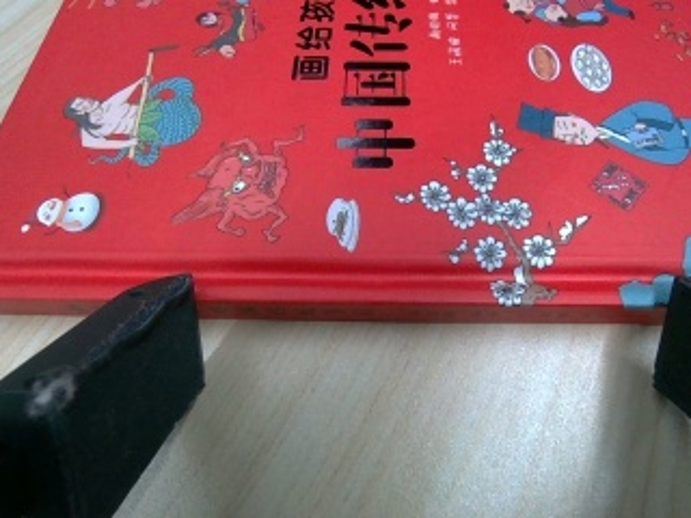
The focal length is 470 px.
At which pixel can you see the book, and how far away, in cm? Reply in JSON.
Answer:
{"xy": [415, 130], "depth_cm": 10.1}

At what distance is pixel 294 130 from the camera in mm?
104

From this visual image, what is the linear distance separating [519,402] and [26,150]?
0.385ft

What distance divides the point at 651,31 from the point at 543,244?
0.235 feet

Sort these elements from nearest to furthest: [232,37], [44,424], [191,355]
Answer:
[44,424], [191,355], [232,37]

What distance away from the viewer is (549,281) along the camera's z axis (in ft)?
0.28

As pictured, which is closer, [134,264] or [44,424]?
[44,424]

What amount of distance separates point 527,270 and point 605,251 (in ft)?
0.05

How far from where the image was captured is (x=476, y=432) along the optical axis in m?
0.09

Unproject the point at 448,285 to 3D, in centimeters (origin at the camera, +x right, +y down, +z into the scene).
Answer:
(1.9, 0.5, 8.7)

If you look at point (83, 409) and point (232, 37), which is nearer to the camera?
point (83, 409)

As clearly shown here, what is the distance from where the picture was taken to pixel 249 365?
10.1 centimetres

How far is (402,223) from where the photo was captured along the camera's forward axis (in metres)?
0.09

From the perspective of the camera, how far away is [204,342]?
0.331 feet

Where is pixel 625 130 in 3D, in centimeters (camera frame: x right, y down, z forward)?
(6.1, -2.8, 9.7)

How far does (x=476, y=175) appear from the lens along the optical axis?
0.312ft

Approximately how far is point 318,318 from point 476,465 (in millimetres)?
43

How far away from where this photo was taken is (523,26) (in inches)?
4.54
